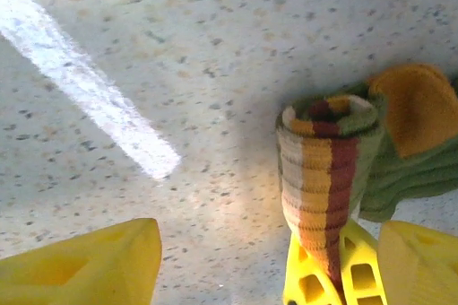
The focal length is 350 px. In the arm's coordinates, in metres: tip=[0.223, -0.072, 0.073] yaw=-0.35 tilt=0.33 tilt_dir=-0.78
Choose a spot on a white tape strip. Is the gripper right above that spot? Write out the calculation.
White tape strip: pixel (75, 79)
Going straight down, the gripper lands at: (222, 106)
Offset right in the picture ≈ -0.050 m
Offset up in the picture ≈ 0.021 m
Picture right, in the arm's axes = (cos(yaw), sin(yaw)) = (cos(-0.35), sin(-0.35)) = (0.939, -0.343)
Picture up, in the arm's axes = (-sin(yaw), cos(yaw)) = (0.343, 0.939)
Move = offset right × picture right + offset up × picture up = -0.050 × (0.939, -0.343) + 0.021 × (0.343, 0.939) = (-0.040, 0.037) m
Goal = tip + move = (0.223, -0.072) + (-0.040, 0.037) = (0.183, -0.035) m
Length of the move = √((-0.040)² + 0.037²) = 0.054 m
Lined up (within 0.02 m)? 0.054 ≥ 0.02, so no
